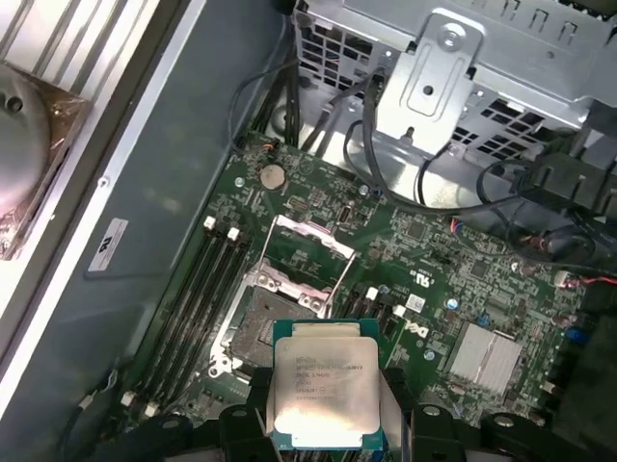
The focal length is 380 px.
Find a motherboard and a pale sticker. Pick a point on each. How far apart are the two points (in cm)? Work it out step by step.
Motherboard: pixel (294, 241), depth ≈ 30.8 cm
Pale sticker: pixel (110, 241), depth ≈ 19.6 cm
Difference across the image ≈ 9.2 cm
Depth difference = 30.8 − 19.6 = 11.2 cm
Total distance = √(difference across the image² + depth difference²) = √(9.2² + 11.2²) = 14.5 cm
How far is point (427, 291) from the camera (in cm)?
30.3
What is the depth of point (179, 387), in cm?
29.9
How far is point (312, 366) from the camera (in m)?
0.161
